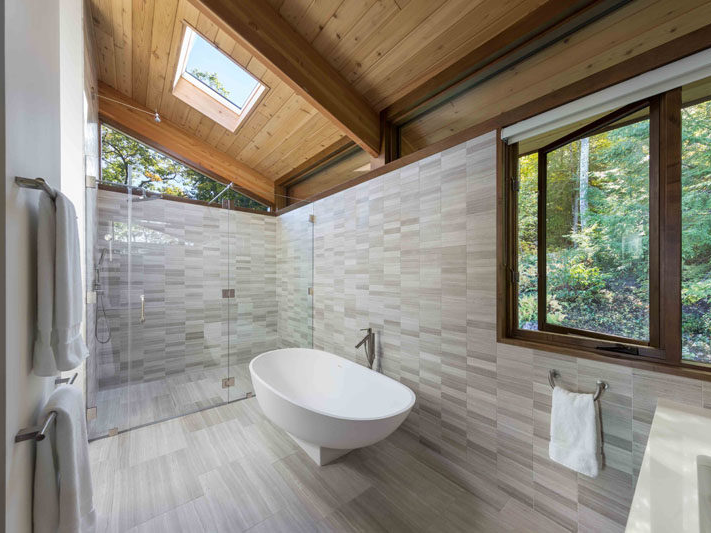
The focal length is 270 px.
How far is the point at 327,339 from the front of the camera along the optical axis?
123 inches

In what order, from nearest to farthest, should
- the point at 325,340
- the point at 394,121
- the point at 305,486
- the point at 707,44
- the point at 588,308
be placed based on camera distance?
the point at 707,44
the point at 588,308
the point at 305,486
the point at 394,121
the point at 325,340

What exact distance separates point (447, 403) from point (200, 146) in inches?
166

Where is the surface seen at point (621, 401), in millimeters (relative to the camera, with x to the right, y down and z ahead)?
(1273, 643, 1219)

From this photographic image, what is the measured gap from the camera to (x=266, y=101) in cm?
290

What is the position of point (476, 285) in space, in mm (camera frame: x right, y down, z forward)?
(817, 126, 1764)

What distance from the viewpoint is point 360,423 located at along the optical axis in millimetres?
1601

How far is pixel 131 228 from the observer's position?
9.41 feet

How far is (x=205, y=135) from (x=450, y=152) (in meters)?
3.29

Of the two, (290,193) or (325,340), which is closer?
(325,340)

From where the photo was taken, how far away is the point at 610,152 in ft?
4.55

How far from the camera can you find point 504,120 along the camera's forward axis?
161cm

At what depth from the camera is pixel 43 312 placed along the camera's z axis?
2.96 ft

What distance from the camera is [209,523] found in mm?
1567

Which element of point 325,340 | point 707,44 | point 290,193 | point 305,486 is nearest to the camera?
point 707,44

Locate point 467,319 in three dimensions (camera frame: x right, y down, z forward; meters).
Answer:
(0.78, 0.36, 1.81)

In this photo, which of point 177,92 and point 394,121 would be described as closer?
point 394,121

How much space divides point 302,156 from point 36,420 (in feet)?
10.5

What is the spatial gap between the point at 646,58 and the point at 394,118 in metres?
1.67

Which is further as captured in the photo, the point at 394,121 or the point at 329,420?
the point at 394,121

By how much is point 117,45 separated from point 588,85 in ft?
12.9

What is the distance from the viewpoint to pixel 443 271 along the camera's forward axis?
196 centimetres

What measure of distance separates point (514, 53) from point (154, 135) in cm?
401
